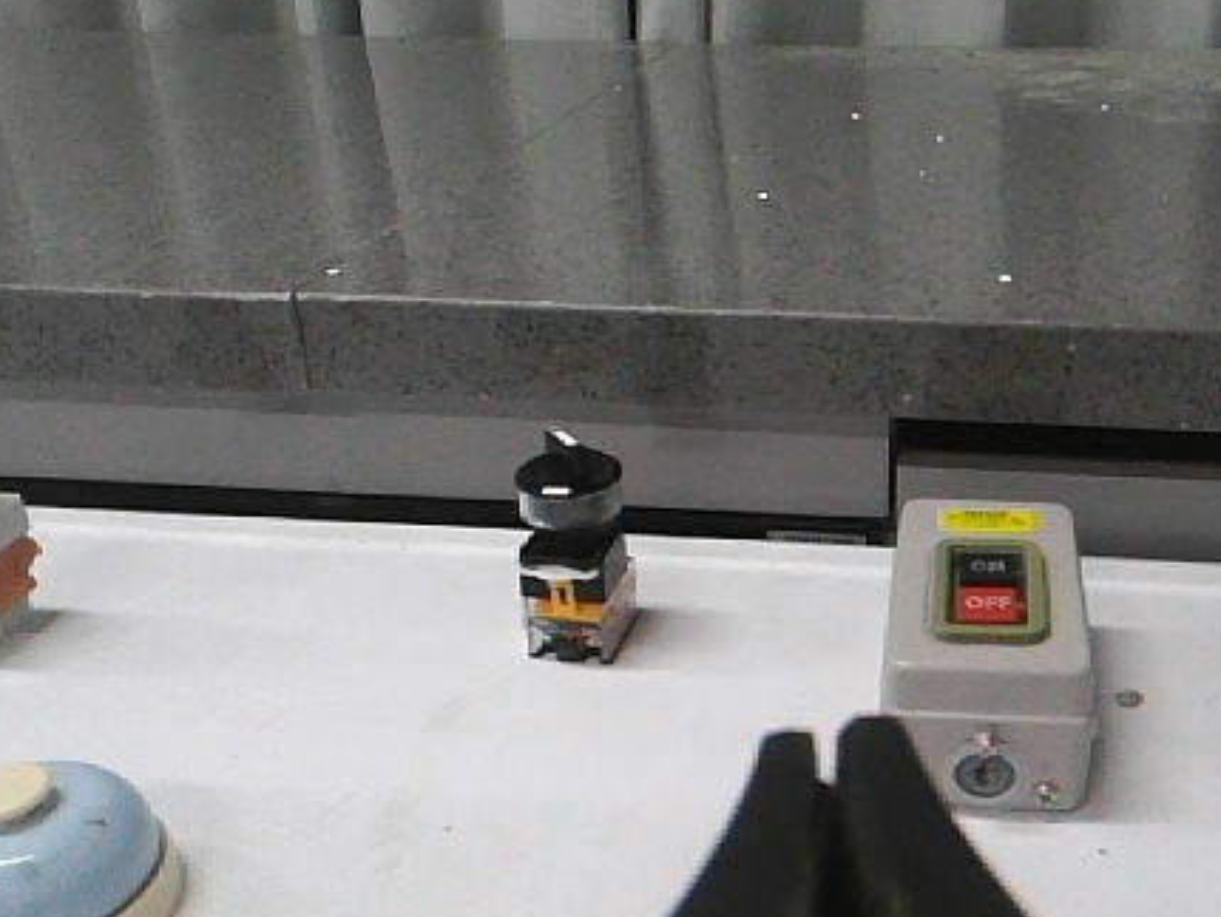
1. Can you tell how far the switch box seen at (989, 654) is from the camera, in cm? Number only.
38.3
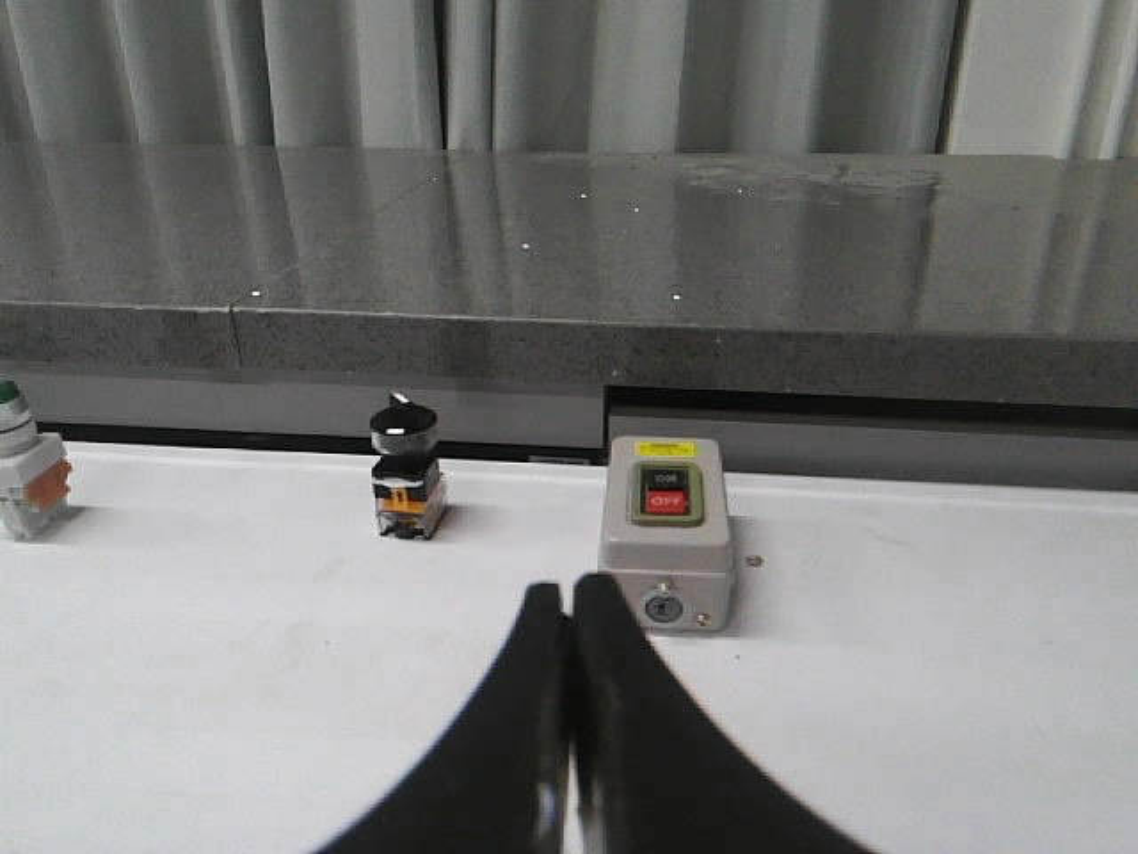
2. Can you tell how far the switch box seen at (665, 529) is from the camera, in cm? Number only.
38.7
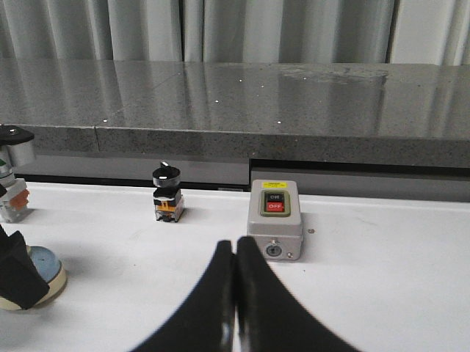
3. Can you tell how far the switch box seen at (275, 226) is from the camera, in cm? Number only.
37.9
